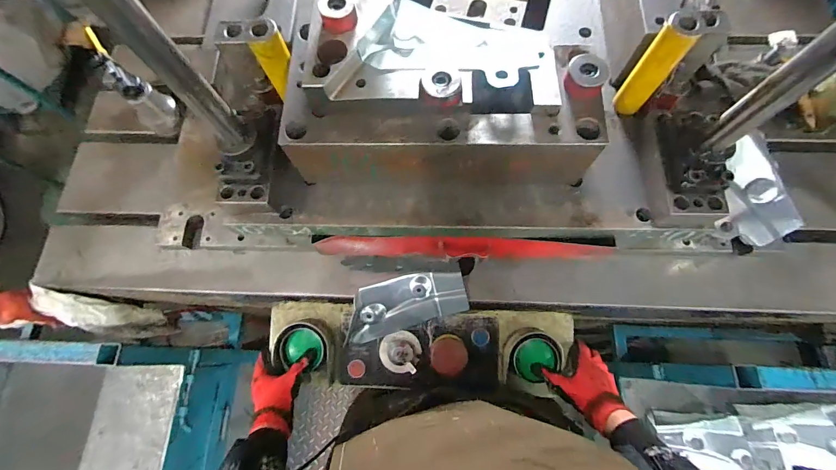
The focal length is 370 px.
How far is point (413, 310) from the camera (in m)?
0.600
